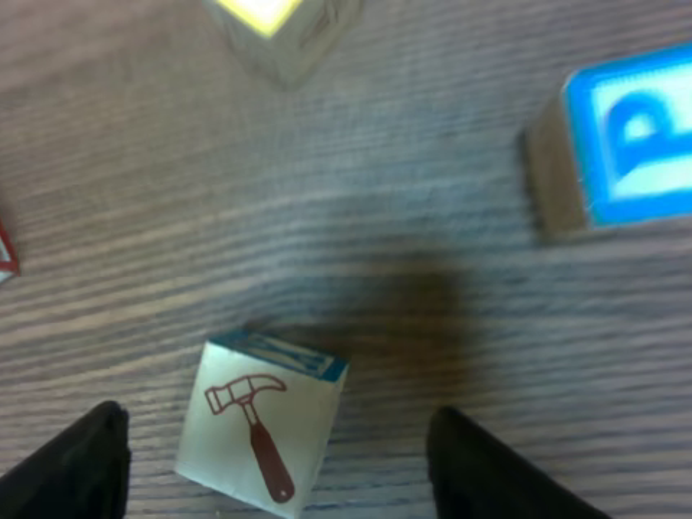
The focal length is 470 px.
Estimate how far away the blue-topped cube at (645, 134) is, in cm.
8.8
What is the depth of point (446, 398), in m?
0.119
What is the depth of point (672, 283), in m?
0.109
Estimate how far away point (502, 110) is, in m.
0.120
